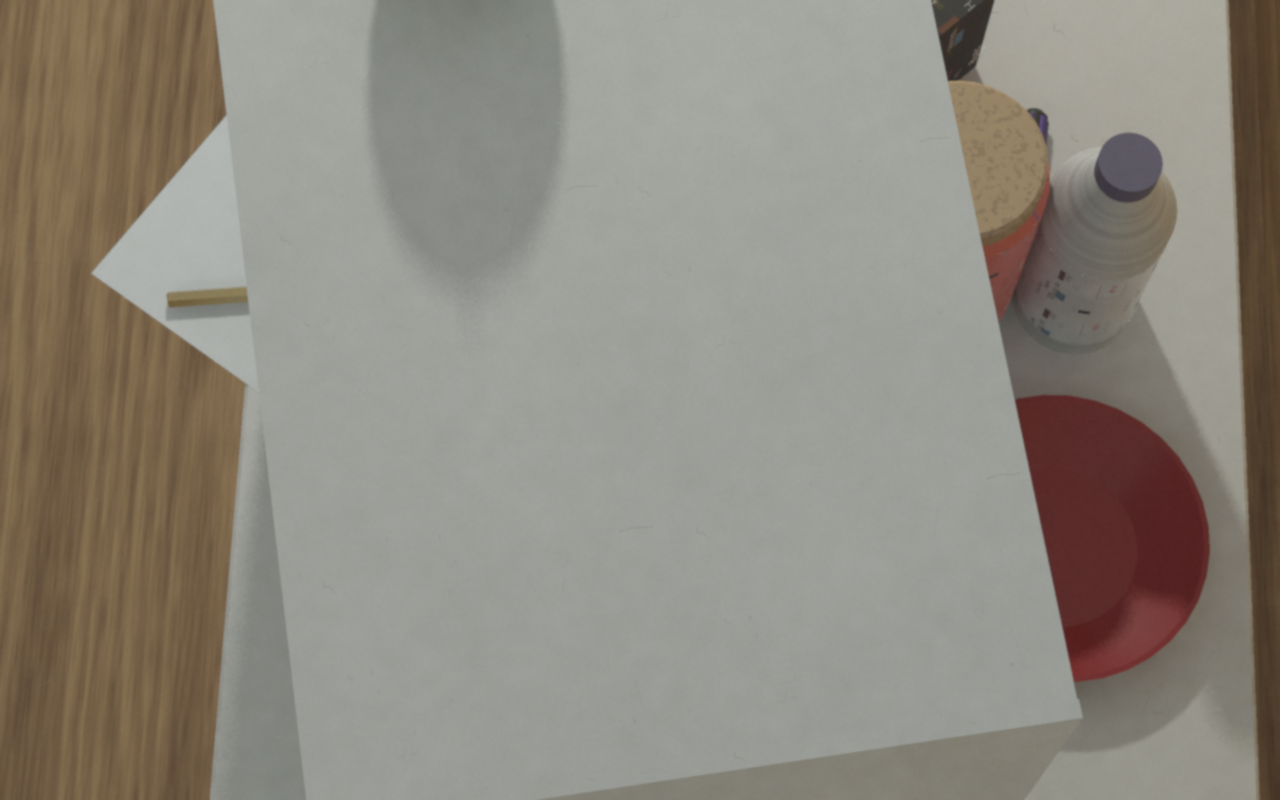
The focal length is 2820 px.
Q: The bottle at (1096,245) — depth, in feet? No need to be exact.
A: 4
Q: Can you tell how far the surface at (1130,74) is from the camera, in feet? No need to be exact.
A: 5
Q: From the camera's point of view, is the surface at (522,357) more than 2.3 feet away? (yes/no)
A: yes
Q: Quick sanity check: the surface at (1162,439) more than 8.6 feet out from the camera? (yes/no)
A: no
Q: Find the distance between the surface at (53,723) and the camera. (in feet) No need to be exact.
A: 7
